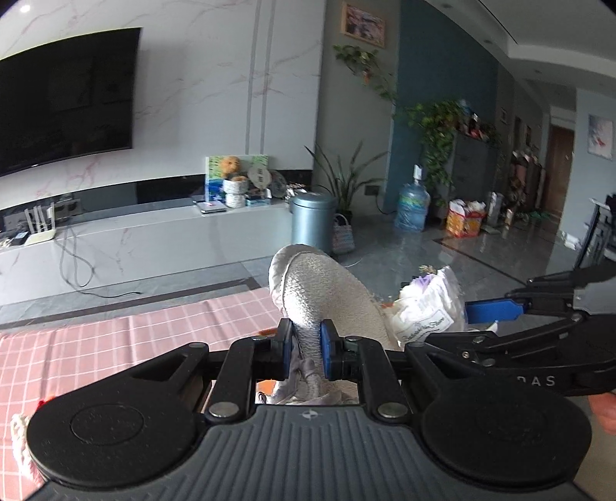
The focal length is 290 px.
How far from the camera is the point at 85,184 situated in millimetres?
1186

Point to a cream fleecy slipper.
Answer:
[323, 293]

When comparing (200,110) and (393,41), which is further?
(393,41)

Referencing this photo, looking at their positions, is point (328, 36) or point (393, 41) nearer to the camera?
point (328, 36)

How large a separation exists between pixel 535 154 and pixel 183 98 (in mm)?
5508

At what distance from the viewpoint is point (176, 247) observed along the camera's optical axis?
138.6 centimetres

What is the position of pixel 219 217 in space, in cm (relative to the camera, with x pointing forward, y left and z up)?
(146.1, 47.5, 21.3)

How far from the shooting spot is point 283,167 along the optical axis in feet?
5.94

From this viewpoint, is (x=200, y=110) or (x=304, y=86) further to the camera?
(x=304, y=86)

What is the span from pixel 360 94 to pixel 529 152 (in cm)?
378.3

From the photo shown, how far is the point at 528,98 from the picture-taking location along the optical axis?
128.38 inches

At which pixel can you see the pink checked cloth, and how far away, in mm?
[154,339], 420 mm

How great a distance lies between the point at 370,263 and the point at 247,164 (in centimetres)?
96.4

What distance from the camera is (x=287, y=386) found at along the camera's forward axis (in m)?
0.13

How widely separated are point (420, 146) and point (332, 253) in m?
1.45

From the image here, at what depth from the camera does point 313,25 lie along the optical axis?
58.06 inches

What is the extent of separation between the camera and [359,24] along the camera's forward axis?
1.63 metres

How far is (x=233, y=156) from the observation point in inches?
61.75

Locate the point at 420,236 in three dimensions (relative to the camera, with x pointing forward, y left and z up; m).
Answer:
(2.301, -0.934, 0.182)
